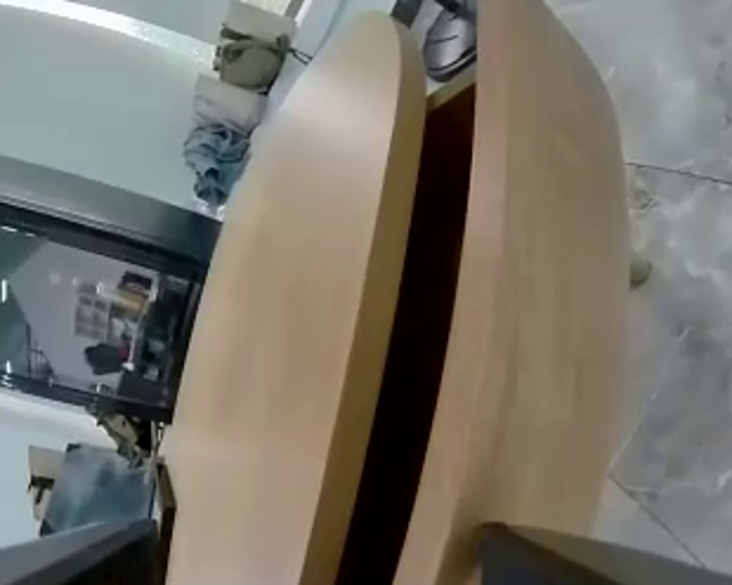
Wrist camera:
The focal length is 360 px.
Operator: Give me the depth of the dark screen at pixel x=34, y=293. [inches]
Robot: about 18.2 inches
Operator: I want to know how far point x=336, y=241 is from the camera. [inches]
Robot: about 6.0 inches
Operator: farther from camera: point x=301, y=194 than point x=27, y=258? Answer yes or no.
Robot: no
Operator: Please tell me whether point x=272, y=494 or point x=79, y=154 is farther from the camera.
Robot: point x=79, y=154
